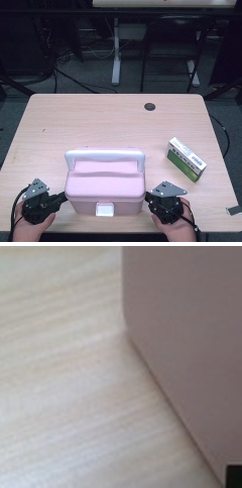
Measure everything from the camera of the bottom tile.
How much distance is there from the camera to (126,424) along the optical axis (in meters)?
0.184

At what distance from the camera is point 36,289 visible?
8.90 inches

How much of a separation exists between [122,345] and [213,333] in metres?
0.073

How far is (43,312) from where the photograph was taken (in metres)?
0.217

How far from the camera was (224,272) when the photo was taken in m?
0.116

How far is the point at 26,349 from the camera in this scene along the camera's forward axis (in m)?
0.205

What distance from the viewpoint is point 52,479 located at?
0.558 ft

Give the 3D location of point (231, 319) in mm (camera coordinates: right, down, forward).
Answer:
(27, -12, 122)

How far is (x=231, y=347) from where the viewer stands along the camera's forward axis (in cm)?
12.9

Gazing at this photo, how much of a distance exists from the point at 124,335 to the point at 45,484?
7.0 cm

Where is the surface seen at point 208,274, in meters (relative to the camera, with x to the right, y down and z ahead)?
(0.022, -0.023, 0.126)

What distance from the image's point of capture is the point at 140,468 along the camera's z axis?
173 mm

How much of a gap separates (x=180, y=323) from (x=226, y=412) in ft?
0.106

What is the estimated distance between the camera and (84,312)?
0.218 meters

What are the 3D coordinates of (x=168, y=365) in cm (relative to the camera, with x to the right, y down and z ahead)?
(1.7, 0.0, 18.0)
